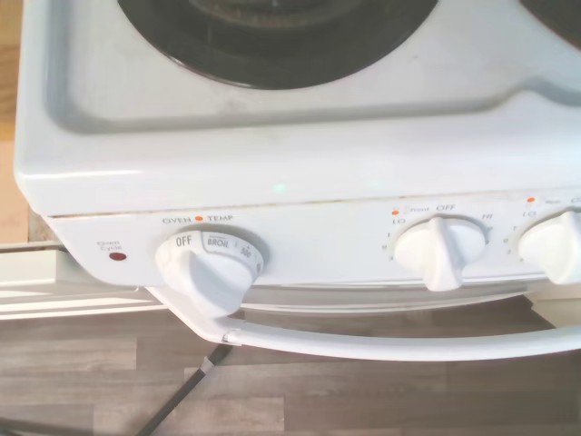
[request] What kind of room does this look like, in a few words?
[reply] A kitchen
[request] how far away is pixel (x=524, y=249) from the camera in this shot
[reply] ~31.3 centimetres.
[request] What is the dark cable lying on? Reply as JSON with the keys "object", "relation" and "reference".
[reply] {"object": "dark cable", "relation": "on", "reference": "floor"}
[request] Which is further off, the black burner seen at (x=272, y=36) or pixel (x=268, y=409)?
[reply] Pixel (x=268, y=409).
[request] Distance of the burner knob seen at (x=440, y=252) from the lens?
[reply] ~29.0 centimetres.
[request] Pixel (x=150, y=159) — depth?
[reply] ~26.0 centimetres.
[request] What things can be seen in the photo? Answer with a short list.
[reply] White stove, black burners, control knobs, oven door handle, dark cable, wood-look floor
